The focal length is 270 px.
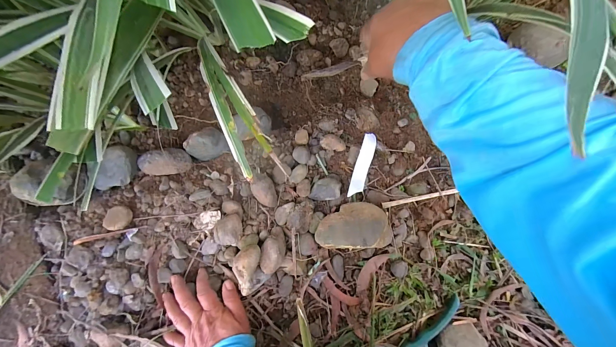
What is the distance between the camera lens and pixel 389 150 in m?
0.476

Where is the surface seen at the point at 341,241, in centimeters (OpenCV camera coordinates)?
(5.0, 10.3, 40.4)

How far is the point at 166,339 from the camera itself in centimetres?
40.2

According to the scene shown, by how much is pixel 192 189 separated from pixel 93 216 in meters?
0.178

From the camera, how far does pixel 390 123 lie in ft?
1.614

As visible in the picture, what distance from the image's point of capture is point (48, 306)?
0.424m

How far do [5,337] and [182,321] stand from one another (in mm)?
286

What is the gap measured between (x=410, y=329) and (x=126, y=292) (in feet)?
1.477

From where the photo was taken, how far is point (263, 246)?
0.414 m

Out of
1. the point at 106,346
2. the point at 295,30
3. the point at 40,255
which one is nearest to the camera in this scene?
the point at 295,30

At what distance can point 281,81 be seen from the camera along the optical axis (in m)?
0.525

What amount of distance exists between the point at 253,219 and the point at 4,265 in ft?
1.314

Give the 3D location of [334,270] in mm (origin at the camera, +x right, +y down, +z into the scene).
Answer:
(43, 161, 441)

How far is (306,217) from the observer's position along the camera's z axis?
43.4 cm

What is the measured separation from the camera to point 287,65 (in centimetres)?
51.3

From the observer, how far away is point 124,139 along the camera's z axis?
1.607 feet

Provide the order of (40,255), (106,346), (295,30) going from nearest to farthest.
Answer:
(295,30), (106,346), (40,255)

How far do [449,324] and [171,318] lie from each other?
0.425 metres

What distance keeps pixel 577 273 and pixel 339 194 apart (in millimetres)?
296

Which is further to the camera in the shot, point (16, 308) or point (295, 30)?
point (16, 308)

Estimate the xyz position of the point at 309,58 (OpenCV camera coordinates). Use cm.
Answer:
(0.3, -21.8, 50.9)

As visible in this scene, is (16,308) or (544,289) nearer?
(544,289)
